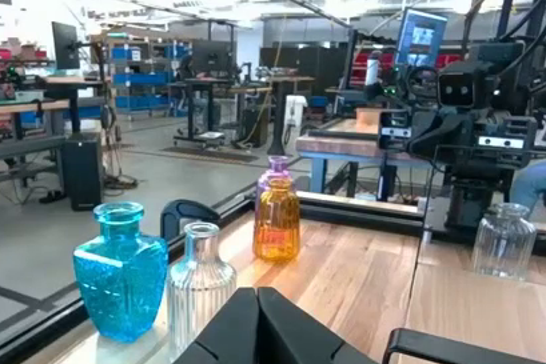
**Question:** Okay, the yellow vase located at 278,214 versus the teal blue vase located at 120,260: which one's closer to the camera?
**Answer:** teal blue vase

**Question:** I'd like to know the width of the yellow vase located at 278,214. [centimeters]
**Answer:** 5.9

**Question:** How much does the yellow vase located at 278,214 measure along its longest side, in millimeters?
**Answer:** 114

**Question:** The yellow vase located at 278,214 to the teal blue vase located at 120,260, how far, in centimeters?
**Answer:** 26.9

